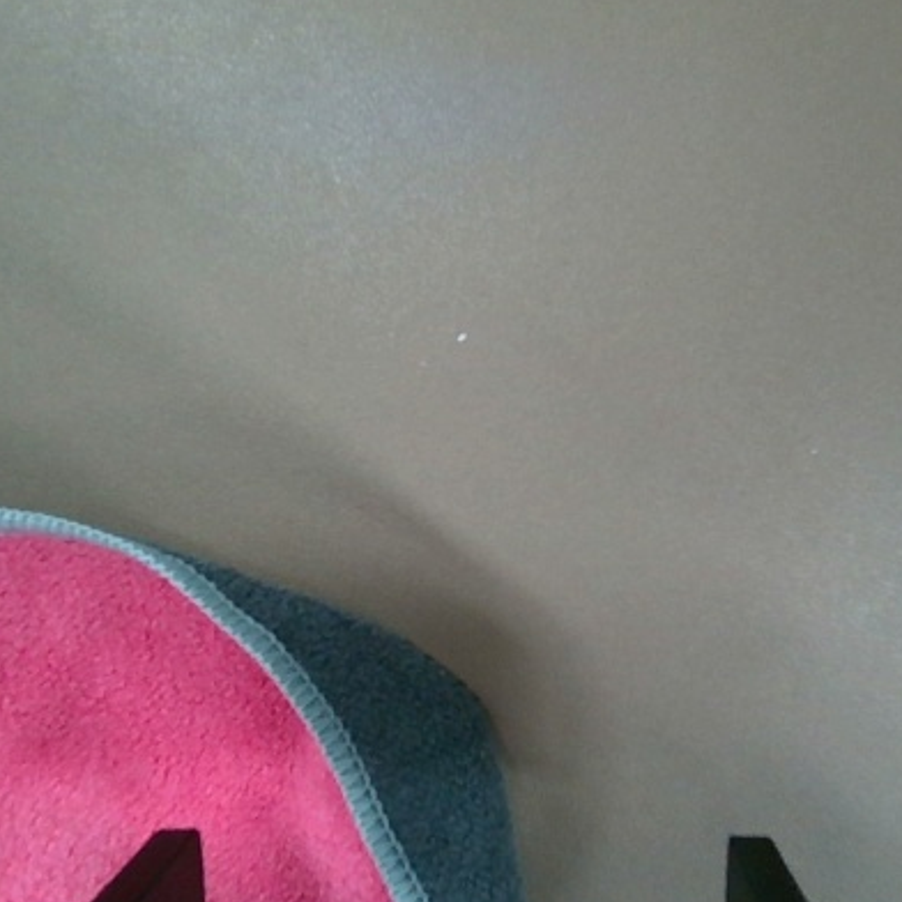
Operator: Ignoring left-right and up-down, how far ahead of the fingers along the approach axis is the towel @ x=28, y=691?
Robot: 0.016 meters
Operator: In the tool frame, what's the up-or-down component of the offset to the towel @ x=28, y=691 from the tool axis?
Robot: up: 0.026 meters
